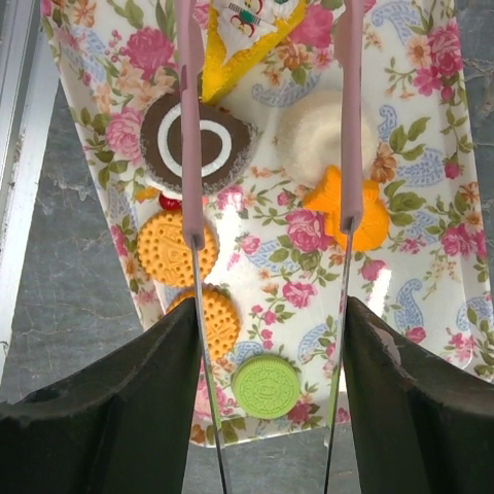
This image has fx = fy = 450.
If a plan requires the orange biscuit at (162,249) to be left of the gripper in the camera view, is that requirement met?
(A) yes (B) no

A

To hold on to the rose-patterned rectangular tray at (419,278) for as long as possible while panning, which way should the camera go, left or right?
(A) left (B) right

B

